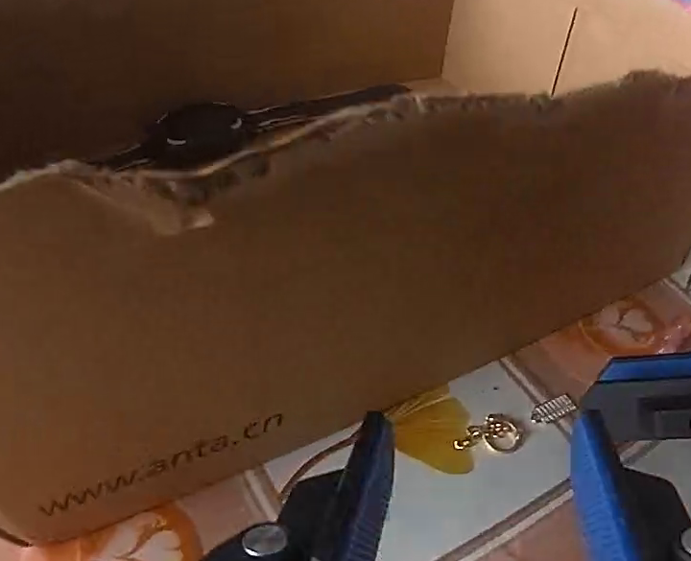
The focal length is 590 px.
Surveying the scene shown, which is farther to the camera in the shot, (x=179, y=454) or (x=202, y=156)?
(x=202, y=156)

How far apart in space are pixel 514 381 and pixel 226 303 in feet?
0.387

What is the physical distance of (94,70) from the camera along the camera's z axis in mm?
267

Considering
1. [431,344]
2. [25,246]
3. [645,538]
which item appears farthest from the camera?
[431,344]

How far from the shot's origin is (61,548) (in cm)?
15.0

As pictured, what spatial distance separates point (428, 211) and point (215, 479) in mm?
103

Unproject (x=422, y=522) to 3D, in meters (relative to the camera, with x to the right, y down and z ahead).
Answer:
(0.020, 0.071, 0.161)

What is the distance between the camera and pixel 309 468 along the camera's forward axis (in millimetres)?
175

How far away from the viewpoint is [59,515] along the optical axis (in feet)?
0.469

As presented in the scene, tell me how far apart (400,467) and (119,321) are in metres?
0.101

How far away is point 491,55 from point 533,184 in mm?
204

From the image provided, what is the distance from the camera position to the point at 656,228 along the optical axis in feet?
0.674

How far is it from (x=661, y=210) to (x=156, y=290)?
180 mm

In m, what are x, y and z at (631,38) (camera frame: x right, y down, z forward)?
(0.125, -0.112, 0.228)

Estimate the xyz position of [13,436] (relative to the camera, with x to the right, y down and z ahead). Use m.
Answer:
(-0.078, 0.034, 0.117)

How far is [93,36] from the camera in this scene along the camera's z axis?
257mm

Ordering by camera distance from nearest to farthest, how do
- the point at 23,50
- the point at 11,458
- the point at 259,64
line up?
the point at 11,458
the point at 23,50
the point at 259,64

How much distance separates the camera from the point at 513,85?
308 millimetres

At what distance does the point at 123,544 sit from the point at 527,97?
16.3 cm

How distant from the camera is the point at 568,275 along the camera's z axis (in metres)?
0.193

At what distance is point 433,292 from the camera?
160mm

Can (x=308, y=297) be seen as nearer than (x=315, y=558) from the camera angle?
No

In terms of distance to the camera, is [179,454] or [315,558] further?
[179,454]
